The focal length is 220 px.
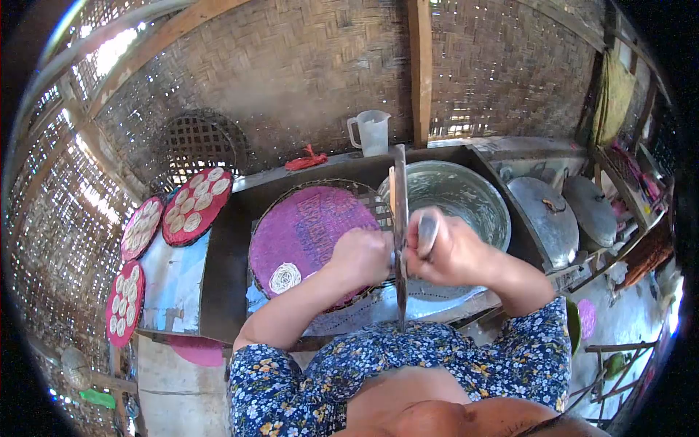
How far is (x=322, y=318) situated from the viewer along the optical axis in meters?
0.635

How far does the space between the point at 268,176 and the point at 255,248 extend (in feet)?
1.485

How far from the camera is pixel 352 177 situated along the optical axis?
88.6cm

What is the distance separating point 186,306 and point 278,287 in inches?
11.37

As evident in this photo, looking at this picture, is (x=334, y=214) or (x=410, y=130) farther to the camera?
(x=410, y=130)

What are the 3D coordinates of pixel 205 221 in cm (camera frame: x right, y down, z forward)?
(-45.3, 0.4, 59.6)

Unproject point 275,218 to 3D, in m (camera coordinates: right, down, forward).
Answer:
(-0.213, -0.005, 0.617)

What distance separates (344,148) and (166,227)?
791mm

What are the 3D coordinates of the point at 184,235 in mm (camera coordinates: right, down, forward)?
(-533, 50, 576)

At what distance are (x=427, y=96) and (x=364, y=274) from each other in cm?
63.1

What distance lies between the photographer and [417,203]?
854 mm

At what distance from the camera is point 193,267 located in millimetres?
519

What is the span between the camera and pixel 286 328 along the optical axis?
281 mm

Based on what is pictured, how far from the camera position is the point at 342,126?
814 millimetres

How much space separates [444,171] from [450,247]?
0.597 meters

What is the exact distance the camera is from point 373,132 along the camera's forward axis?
77.5cm

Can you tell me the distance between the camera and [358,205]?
23.48 inches

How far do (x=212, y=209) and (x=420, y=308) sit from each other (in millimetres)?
717

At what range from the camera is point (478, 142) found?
87.5cm
